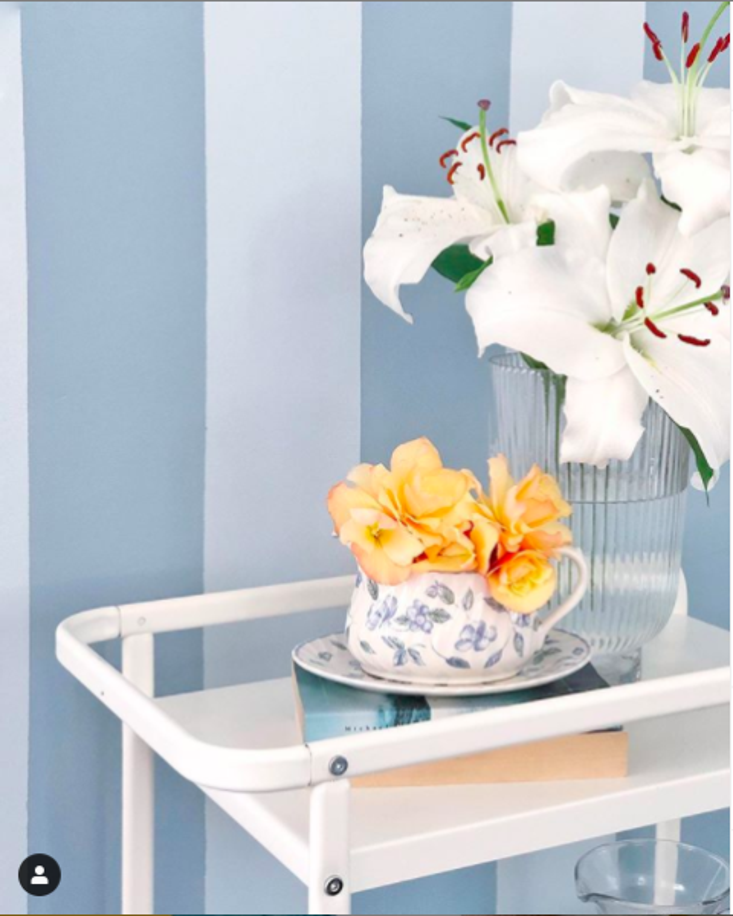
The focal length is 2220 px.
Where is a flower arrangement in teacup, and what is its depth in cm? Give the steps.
Pixel: (451, 567)
Edge pixels: (347, 478), (539, 646)
Size in the image = √((539 - 347)² + (646 - 478)²) = 255 px
Physical size ≈ 13.3 cm
Depth = focal length × physical size / size in the image = 2220 × 13.3 / 255 = 115.8 cm
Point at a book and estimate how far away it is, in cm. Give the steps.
Pixel: (471, 770)
Edge pixels: (297, 712), (626, 754)
Size in the image = √((626 - 297)² + (754 - 712)²) = 332 px
Physical size ≈ 17.7 cm
Depth = focal length × physical size / size in the image = 2220 × 17.7 / 332 = 118.4 cm
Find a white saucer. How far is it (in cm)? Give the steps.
Pixel: (535, 674)
Edge pixels: (303, 667), (590, 658)
Size in the image = √((590 - 303)² + (667 - 658)²) = 287 px
Physical size ≈ 15.5 cm
Depth = focal length × physical size / size in the image = 2220 × 15.5 / 287 = 119.9 cm
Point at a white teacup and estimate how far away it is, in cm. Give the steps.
Pixel: (448, 629)
Edge pixels: (347, 635), (576, 605)
Size in the image = √((576 - 347)² + (635 - 605)²) = 231 px
Physical size ≈ 12.0 cm
Depth = focal length × physical size / size in the image = 2220 × 12.0 / 231 = 115.3 cm
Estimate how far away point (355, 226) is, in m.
1.364
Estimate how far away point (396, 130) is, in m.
1.372
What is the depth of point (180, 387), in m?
1.326
